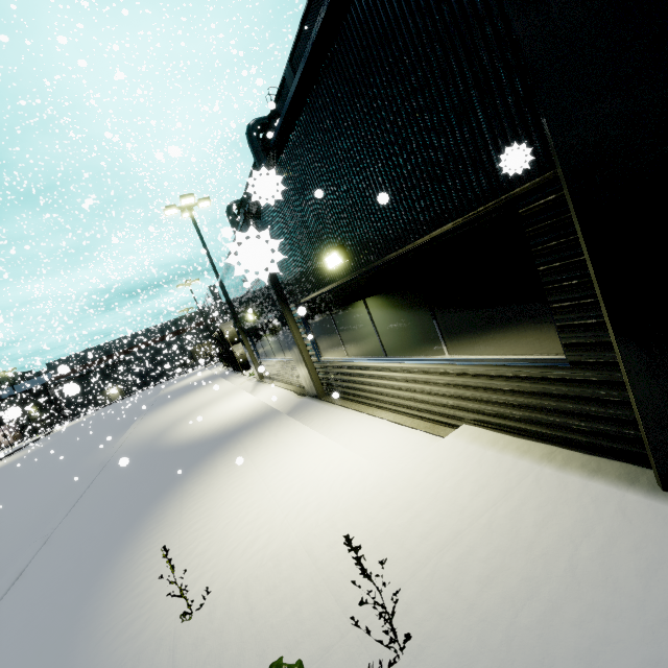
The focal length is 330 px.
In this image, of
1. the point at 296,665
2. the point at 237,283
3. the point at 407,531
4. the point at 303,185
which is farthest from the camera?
the point at 237,283

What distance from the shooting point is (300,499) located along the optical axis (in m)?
4.19

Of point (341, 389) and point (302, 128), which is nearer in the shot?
point (302, 128)

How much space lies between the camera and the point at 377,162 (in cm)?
391

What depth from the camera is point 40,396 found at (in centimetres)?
5984

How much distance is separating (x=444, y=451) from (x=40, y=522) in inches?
410

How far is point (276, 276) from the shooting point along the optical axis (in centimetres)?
862

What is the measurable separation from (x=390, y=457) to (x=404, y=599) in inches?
88.5

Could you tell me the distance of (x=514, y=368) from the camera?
338 cm

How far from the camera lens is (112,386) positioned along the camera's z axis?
6456cm

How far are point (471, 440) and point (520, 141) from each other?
3103mm

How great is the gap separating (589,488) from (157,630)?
392 cm

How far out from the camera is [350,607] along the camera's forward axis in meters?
2.48

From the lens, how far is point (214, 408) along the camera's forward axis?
13.0 m

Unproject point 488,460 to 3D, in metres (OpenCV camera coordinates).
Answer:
(1.63, 1.33, 3.50)

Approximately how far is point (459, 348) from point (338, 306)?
2.92 metres

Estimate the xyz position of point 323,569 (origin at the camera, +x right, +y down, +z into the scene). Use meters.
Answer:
(-0.10, 2.07, 2.94)

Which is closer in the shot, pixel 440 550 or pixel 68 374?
pixel 440 550

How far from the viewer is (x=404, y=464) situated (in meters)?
4.29

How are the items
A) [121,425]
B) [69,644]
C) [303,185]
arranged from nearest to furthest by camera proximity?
[69,644], [303,185], [121,425]

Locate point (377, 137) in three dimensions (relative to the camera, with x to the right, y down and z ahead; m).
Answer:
(0.49, -2.22, 3.76)

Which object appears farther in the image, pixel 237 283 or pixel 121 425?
pixel 121 425

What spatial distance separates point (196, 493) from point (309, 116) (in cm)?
617
